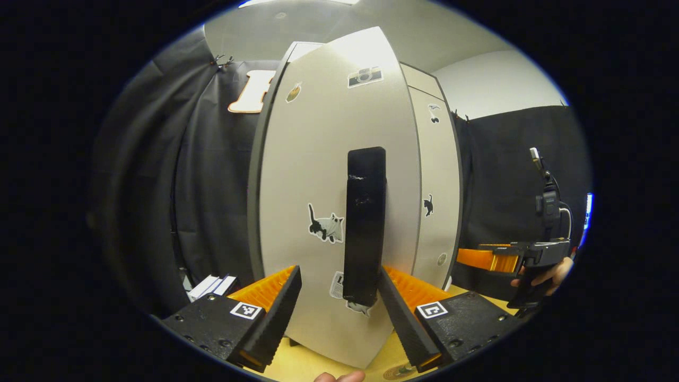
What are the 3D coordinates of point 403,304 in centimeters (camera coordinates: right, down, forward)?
(3.7, 7.2, 7.2)

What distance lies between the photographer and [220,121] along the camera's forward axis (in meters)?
0.495

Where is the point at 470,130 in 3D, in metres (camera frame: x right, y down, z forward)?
(1.035, -0.565, 0.945)

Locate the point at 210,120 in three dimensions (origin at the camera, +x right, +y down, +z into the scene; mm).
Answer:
(-515, -334, 472)

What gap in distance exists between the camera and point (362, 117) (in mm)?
156

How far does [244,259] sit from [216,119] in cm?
65.0

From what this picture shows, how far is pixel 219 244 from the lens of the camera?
0.511m

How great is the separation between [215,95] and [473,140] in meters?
1.618

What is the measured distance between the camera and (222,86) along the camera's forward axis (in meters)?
0.472

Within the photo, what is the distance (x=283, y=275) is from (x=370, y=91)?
8.63 inches

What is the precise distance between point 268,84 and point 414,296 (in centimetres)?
85.2

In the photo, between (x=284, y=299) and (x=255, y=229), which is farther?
(x=255, y=229)

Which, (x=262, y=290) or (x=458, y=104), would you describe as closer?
(x=262, y=290)

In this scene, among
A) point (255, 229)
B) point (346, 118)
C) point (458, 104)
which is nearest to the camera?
point (346, 118)

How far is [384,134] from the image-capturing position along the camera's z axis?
14.2 cm

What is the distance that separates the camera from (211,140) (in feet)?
1.598

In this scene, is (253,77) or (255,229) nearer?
(255,229)

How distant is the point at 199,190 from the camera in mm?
472

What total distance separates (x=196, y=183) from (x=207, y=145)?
170 millimetres

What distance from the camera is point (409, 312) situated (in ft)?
0.207

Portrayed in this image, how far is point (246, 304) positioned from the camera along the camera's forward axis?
0.205 ft

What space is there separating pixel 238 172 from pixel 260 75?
1.724 feet

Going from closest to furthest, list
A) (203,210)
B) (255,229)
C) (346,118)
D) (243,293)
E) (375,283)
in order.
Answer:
1. (243,293)
2. (375,283)
3. (346,118)
4. (255,229)
5. (203,210)
